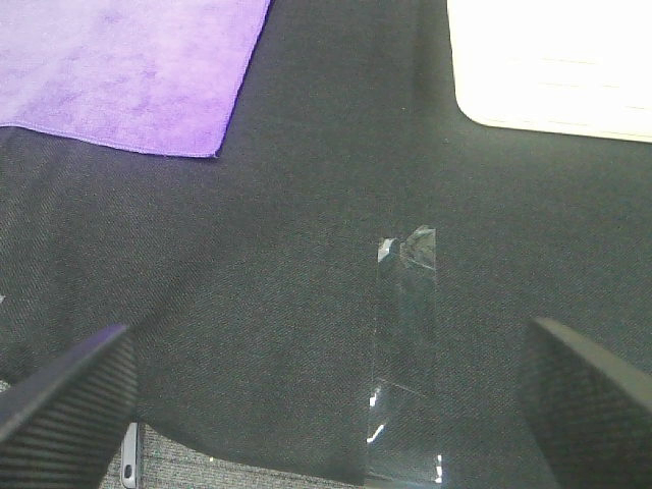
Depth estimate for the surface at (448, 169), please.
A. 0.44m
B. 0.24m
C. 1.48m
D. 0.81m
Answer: A. 0.44m
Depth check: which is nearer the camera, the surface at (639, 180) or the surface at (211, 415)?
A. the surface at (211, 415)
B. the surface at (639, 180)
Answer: A. the surface at (211, 415)
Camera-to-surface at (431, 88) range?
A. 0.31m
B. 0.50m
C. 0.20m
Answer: B. 0.50m
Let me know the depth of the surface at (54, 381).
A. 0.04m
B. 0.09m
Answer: B. 0.09m
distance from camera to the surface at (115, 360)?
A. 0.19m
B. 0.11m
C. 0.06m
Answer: B. 0.11m
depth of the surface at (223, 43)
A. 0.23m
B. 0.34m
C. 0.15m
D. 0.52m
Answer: D. 0.52m
